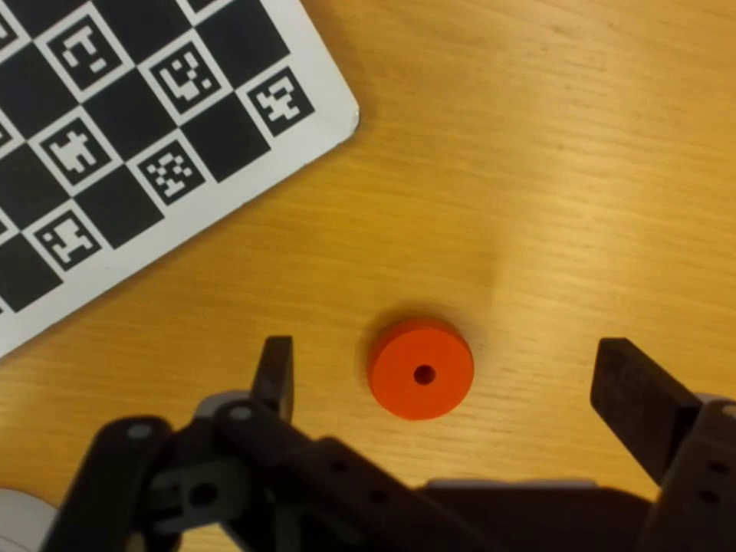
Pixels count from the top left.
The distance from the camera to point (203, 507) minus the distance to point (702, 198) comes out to -8.7 centimeters.
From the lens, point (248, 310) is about 19.5 centimeters away.
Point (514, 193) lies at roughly 19.2 centimeters from the camera.
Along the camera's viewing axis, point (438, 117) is 18.2 centimeters out.
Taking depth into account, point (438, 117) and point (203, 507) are 13.3 centimeters apart.
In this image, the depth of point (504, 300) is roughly 20.3 centimeters.
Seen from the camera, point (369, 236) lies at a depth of 19.1 centimeters.
